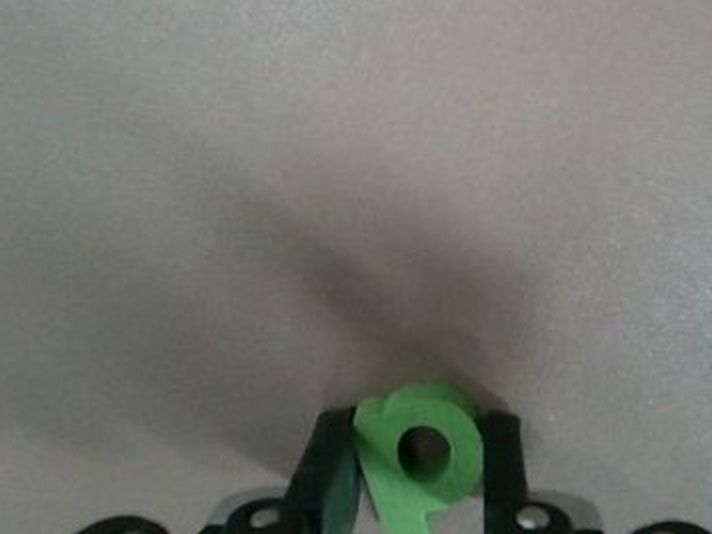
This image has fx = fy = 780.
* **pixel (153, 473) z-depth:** 17.0 centimetres.
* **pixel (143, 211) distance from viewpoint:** 15.7 centimetres.
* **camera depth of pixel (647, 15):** 13.7 centimetres.
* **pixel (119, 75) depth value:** 15.1 centimetres.
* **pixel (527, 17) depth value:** 14.0 centimetres.
